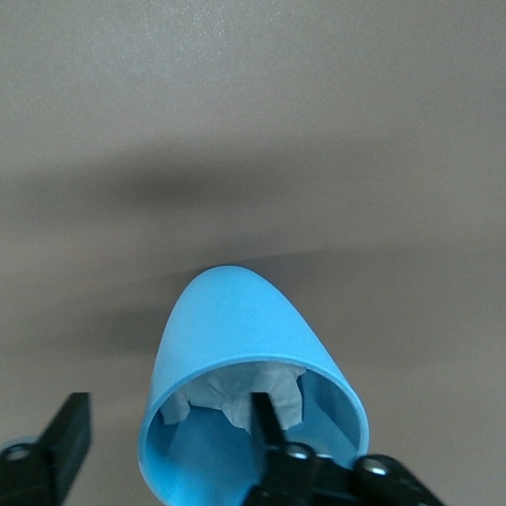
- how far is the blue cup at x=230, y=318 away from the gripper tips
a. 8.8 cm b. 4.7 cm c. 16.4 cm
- b. 4.7 cm
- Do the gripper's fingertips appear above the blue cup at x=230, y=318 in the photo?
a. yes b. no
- b. no
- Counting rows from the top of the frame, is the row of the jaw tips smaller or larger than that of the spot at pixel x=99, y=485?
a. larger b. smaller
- b. smaller
